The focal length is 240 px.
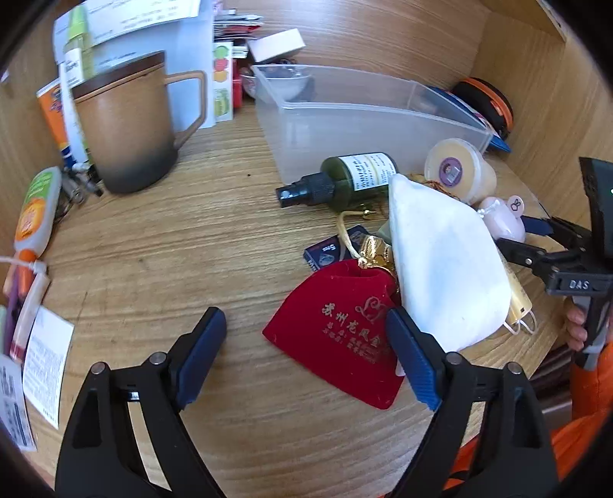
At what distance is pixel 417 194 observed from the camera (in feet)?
0.420

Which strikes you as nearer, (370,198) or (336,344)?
(336,344)

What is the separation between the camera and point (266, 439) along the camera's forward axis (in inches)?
3.31

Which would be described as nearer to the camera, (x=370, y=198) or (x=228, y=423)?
(x=228, y=423)

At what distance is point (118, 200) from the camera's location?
0.523 ft

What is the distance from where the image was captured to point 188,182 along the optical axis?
0.595ft

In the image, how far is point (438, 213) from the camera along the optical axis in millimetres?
123

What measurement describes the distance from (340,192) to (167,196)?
141 mm

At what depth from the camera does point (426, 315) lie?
0.103 meters

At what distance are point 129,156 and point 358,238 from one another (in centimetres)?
18.9

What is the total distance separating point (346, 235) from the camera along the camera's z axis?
0.483 feet

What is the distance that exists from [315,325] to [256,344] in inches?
1.28

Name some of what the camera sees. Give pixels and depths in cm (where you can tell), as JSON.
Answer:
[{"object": "green spray bottle", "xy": [345, 180], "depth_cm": 15.2}, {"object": "red velvet pouch", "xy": [341, 337], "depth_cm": 10.8}, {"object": "pink round case", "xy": [502, 222]}, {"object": "brown lidded mug", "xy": [130, 126], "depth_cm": 12.2}, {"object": "white cloth bag", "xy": [441, 261], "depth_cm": 11.2}, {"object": "clear plastic bin", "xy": [345, 126]}]

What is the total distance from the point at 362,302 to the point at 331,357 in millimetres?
31

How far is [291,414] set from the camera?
94 mm

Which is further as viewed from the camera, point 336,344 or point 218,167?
point 218,167

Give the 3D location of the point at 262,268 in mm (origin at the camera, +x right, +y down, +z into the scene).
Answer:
(-27, 12, 142)

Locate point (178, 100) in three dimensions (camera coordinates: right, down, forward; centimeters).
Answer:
(-15.1, -17.5, 20.6)
